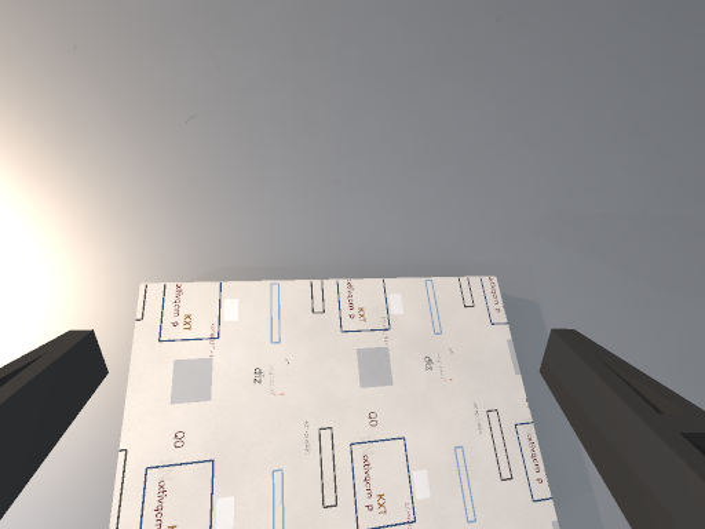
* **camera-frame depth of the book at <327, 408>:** 17.2 cm
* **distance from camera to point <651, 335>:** 25.1 cm
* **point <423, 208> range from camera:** 25.4 cm
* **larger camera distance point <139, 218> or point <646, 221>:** point <646, 221>
